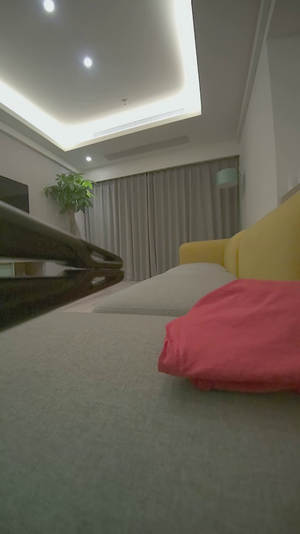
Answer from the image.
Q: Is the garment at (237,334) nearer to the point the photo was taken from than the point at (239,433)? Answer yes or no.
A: no
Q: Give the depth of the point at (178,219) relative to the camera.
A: 3.62 m
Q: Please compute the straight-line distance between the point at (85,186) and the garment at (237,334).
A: 3.65 m
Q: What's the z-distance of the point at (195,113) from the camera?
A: 2.60 m
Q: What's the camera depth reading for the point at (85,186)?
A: 3.43 m
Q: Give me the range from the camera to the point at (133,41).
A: 1.72 m
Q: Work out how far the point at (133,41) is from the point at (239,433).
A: 2.63 m
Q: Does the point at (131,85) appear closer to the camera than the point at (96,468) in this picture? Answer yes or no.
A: no
